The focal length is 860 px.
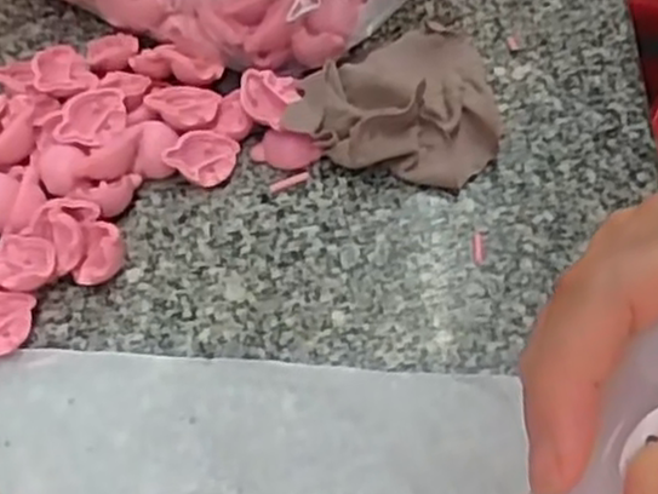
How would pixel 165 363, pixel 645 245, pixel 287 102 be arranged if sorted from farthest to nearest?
pixel 287 102 → pixel 165 363 → pixel 645 245

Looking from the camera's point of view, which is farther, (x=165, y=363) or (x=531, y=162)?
(x=531, y=162)

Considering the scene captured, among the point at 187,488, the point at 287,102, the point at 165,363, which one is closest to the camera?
the point at 187,488

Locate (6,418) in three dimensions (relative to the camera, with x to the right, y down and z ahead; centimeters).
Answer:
(-13.4, 7.1, 36.0)

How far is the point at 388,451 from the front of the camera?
0.346 meters

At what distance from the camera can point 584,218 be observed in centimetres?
41.4

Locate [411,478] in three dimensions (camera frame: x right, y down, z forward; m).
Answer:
(0.033, 0.092, 0.336)

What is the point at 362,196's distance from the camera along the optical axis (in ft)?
1.415

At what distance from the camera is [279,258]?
0.410 metres

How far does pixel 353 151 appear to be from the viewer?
0.424 meters

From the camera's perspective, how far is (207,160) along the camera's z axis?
433mm

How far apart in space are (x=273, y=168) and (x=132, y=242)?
81mm

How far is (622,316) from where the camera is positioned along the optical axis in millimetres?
169

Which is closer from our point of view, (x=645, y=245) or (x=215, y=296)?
(x=645, y=245)

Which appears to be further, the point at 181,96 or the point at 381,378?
the point at 181,96

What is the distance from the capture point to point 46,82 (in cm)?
45.9

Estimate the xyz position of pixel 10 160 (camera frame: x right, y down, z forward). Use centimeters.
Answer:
(-15.6, -4.2, 43.1)

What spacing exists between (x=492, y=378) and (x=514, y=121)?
0.520 ft

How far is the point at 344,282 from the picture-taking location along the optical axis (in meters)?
0.398

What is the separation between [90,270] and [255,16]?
17.1cm

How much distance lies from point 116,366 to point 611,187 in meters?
0.251

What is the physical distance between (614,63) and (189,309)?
27.3cm

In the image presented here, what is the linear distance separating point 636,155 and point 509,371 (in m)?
0.148
